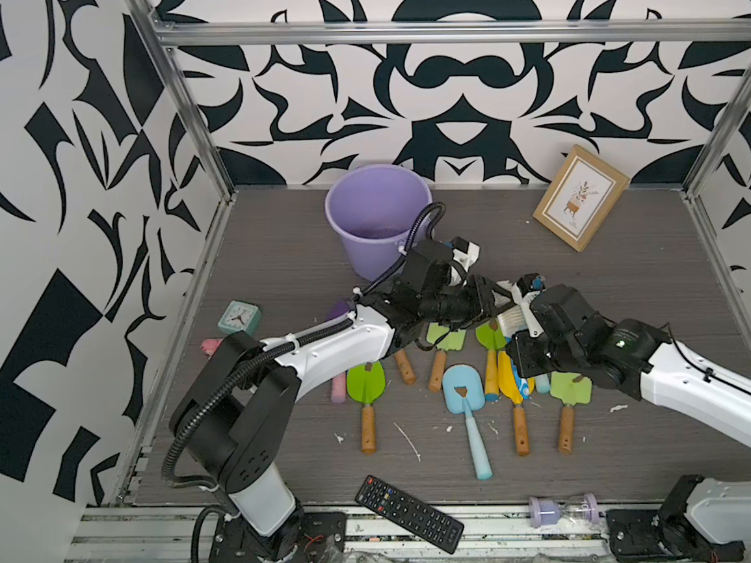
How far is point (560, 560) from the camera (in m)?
0.741
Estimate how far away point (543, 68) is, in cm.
102.8
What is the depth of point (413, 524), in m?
0.755
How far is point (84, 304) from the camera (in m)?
0.792
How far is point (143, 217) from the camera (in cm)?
94.3
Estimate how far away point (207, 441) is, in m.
0.459
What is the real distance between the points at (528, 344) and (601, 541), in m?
0.342
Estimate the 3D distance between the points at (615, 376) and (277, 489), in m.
0.425
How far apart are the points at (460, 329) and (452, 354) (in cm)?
18.8
